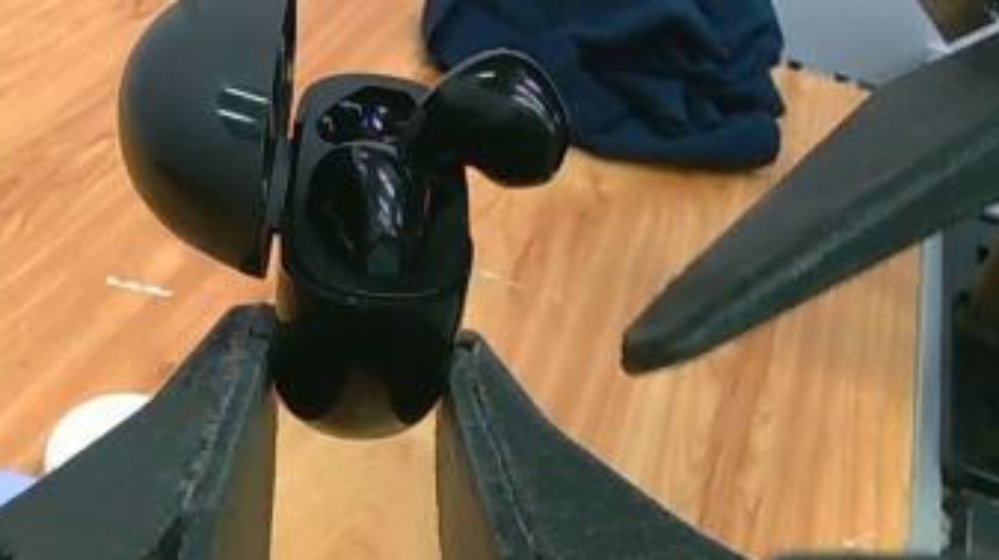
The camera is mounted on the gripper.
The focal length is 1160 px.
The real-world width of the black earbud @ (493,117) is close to 0.7 inches.
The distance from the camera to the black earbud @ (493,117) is 5.0 inches.
